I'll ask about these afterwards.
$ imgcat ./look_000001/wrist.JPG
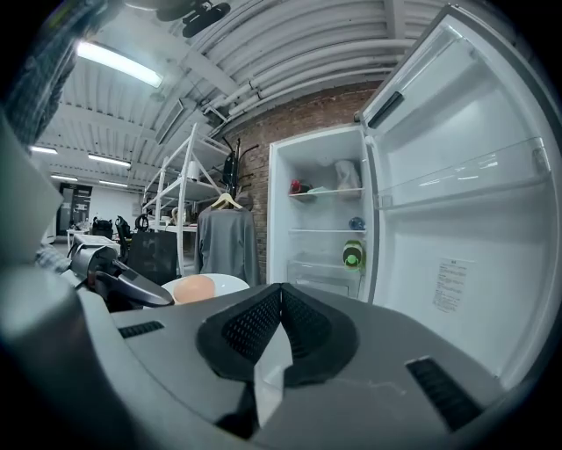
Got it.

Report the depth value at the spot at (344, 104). 0.928 m
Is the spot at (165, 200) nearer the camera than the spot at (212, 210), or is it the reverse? the spot at (212, 210)
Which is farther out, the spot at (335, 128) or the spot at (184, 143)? the spot at (184, 143)
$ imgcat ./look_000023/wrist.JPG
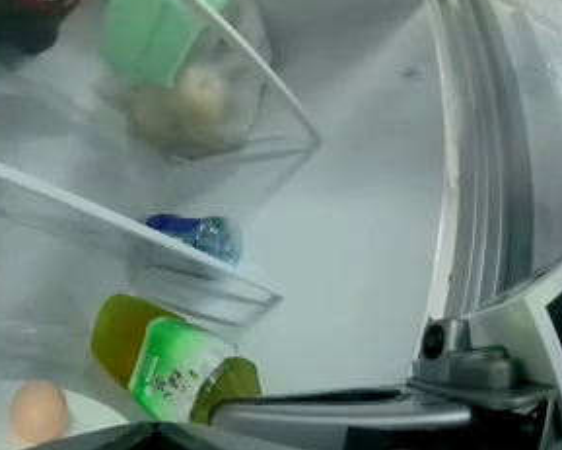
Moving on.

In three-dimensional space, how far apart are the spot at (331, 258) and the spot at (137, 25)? 0.304 m
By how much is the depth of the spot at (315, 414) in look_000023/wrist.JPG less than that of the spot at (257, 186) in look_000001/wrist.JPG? 1.263 m
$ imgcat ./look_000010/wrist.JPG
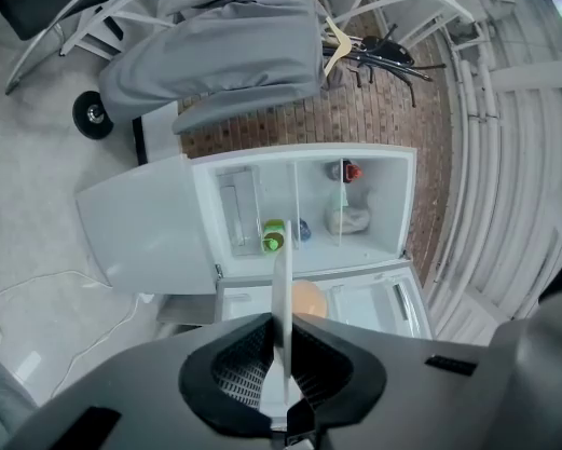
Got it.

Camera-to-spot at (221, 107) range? 0.513 m
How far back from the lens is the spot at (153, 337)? 0.785 m
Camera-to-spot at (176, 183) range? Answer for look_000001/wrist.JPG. 0.993 m
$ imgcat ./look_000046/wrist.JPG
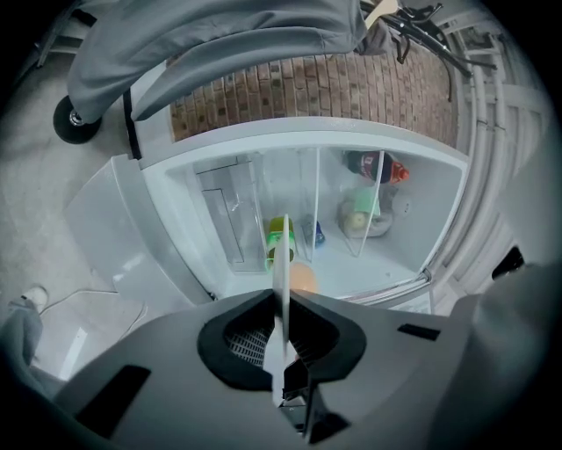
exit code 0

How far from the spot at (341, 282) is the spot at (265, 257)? 0.285 m
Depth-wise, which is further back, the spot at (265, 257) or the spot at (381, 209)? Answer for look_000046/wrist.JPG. the spot at (381, 209)
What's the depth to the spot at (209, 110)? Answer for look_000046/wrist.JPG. 0.506 m
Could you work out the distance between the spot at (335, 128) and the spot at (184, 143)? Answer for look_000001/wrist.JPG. 1.369 m
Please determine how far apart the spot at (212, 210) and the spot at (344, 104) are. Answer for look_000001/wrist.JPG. 1.477 m
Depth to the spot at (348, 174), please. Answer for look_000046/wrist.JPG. 0.579 m
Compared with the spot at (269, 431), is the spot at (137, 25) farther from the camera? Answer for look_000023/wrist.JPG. yep
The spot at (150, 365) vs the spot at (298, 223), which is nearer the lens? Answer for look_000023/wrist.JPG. the spot at (150, 365)
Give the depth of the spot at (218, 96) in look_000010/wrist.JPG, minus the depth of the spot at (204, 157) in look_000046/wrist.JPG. 0.319 m
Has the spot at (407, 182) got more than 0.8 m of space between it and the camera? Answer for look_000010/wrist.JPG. nope
